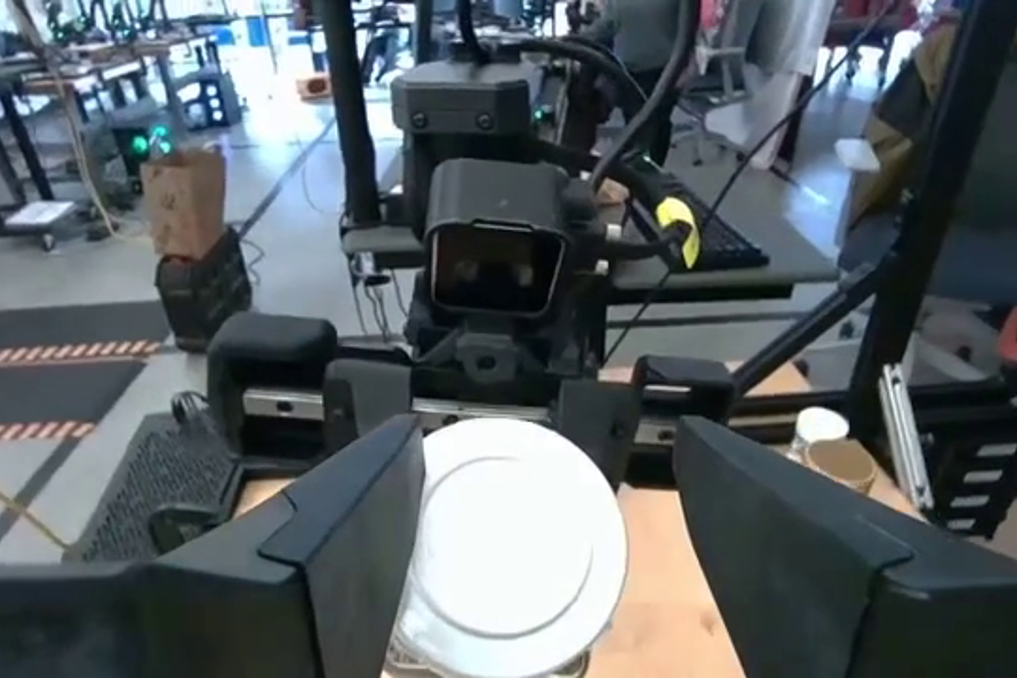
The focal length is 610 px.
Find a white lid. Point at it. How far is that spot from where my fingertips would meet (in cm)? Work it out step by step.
Where the fingertips would meet: pixel (549, 452), depth ~ 11.0 cm
White lid: pixel (820, 426), depth ~ 58.1 cm
Ahead = object depth - fingertip depth = 58.1 - 11.0 = 47.1 cm
Right of the fingertips ~ 30.3 cm
Down from the fingertips ~ 5.9 cm
Distance = sqrt(ahead**2 + right**2 + down**2) = sqrt(47.1**2 + 30.3**2 + 5.9**2) = 56.3 cm
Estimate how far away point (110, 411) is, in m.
2.103
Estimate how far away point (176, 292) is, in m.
2.297
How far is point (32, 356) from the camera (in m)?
2.408
